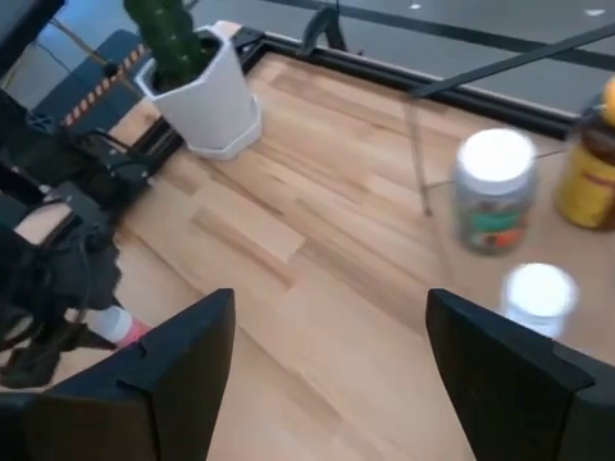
In image terms, which way, left or right, should the gripper shift to go from the white cap at x=497, y=153 over to the pink bottle at x=110, y=322? Left.
From the viewpoint of someone looking back toward the camera, is the pink bottle at x=110, y=322 left of the white cap at x=497, y=153? No.
If the arm drove the camera straight at either of the pink bottle at x=110, y=322 or the white cap at x=497, y=153 at the same speed, which would leave more time to stop before impact? The pink bottle.
In a depth map where nearer surfaces are rendered brighter, which of the pink bottle at x=110, y=322 or the white cap at x=497, y=153 would appear brighter? The white cap.
Sliding a ruler held flat across the picture from its top edge downward, which of the pink bottle at x=110, y=322 or the white cap at x=497, y=153 does the ruler reach first? The white cap.
